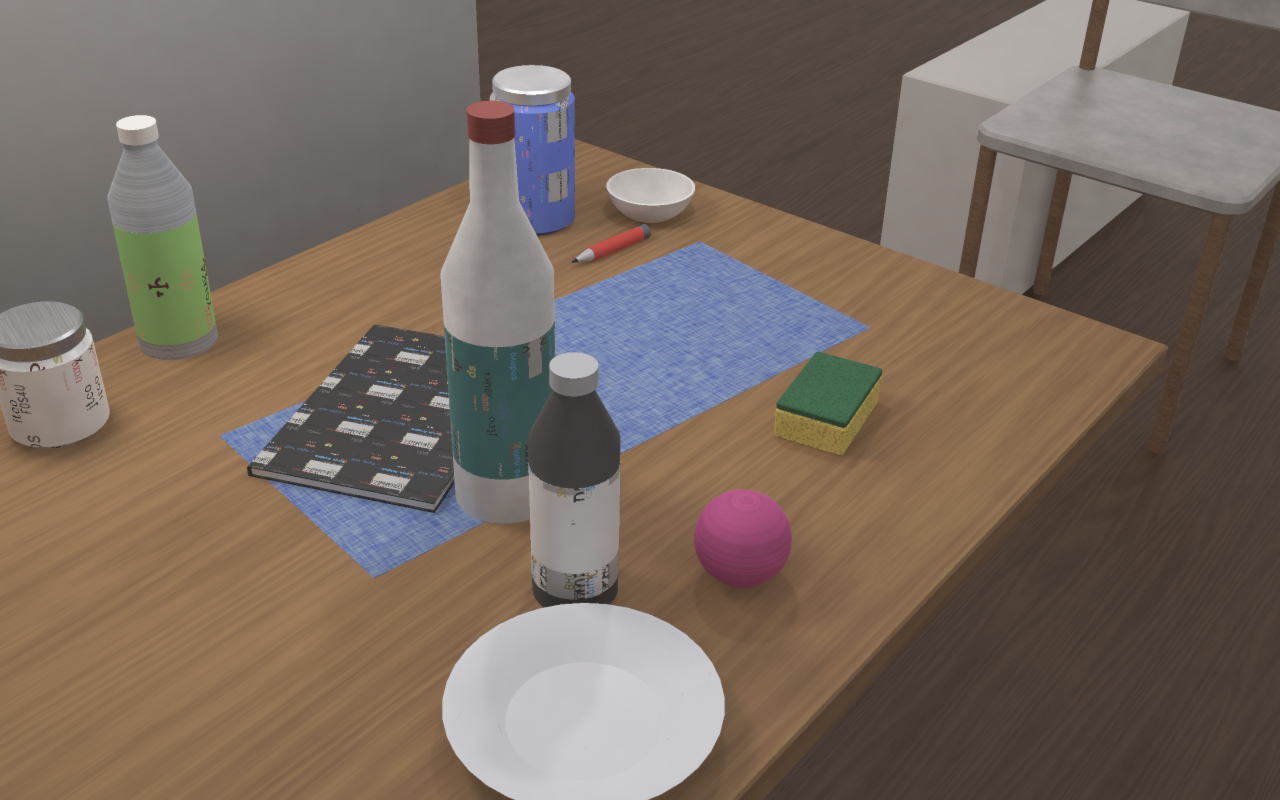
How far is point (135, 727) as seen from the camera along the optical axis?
81.1 cm

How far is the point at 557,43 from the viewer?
12.644ft

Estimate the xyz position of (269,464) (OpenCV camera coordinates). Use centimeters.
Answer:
(-28.0, 4.9, 101.8)

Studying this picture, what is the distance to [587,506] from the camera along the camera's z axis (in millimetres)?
851

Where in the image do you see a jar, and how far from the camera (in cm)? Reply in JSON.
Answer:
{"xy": [542, 142], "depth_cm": 130.5}

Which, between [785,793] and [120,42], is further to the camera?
[785,793]

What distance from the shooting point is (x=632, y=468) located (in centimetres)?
104.0

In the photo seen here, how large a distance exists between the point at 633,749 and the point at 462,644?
14.3cm

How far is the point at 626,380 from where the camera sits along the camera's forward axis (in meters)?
1.144

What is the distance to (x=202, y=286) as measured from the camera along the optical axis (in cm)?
114.4

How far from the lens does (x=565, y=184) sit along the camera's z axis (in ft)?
4.414

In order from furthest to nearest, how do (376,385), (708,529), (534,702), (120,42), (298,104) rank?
(298,104) > (120,42) > (376,385) > (708,529) > (534,702)

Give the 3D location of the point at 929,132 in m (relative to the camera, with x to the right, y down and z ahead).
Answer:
(0.539, -0.498, 2.513)

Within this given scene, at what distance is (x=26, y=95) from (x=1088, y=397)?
968 mm

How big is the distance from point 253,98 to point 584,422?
29.72 inches

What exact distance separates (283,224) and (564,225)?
343 mm

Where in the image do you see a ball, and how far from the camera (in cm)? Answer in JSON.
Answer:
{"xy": [742, 538], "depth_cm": 88.7}

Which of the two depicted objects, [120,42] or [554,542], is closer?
[554,542]

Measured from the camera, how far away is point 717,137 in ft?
10.845
